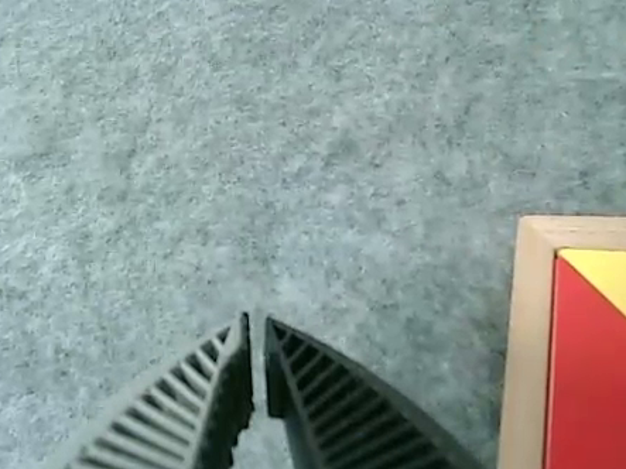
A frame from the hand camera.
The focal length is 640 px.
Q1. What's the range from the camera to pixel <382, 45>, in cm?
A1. about 20.0 cm

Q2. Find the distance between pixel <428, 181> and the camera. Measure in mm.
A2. about 175 mm

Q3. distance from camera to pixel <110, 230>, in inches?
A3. about 8.0 in

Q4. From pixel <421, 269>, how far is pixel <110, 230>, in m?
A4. about 0.101 m

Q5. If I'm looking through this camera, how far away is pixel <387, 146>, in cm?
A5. about 18.4 cm

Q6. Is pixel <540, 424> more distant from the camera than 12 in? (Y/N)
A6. N

